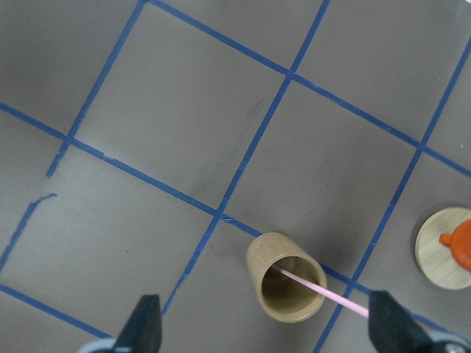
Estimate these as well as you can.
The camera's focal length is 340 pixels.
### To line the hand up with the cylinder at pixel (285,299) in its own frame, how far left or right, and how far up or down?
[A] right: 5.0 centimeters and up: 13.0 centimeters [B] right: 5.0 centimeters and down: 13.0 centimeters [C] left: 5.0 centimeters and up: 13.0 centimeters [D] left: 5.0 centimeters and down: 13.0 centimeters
B

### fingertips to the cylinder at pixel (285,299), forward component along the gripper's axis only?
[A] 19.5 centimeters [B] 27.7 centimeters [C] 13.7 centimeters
B

